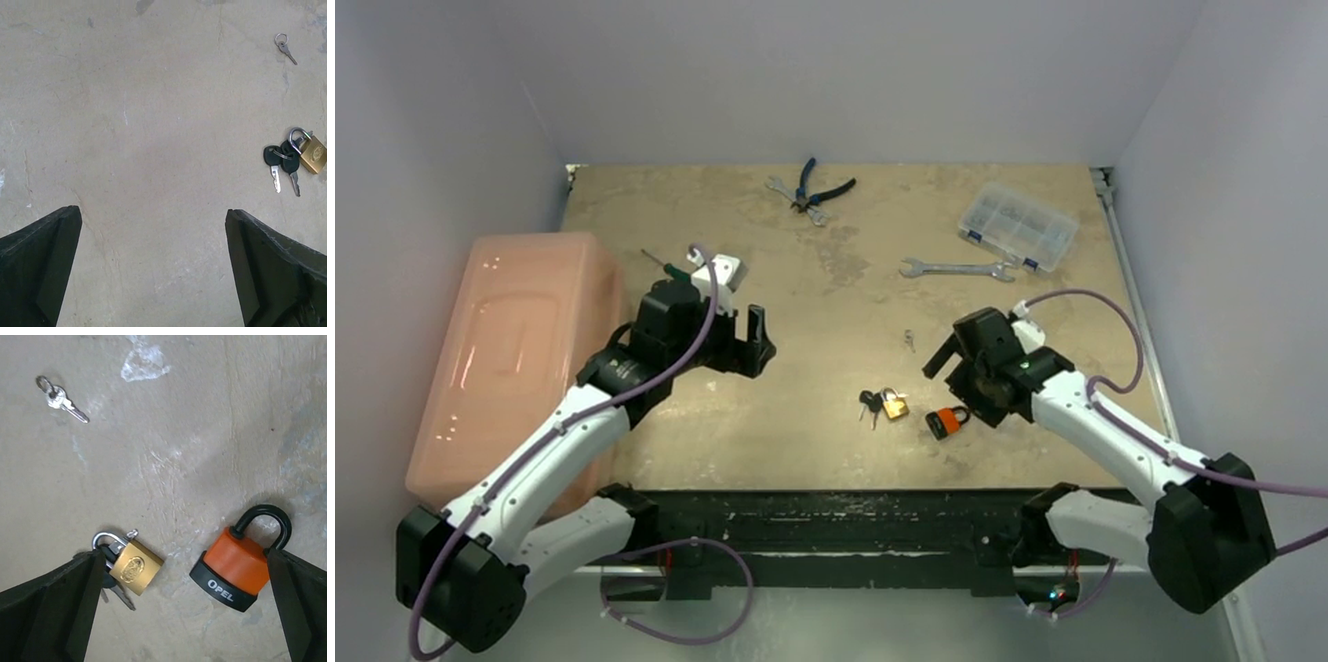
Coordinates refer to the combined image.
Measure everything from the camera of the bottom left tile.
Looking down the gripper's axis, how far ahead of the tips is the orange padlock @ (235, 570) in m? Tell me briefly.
0.014 meters in the pointing direction.
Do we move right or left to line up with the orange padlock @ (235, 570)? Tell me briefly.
The orange padlock @ (235, 570)? right.
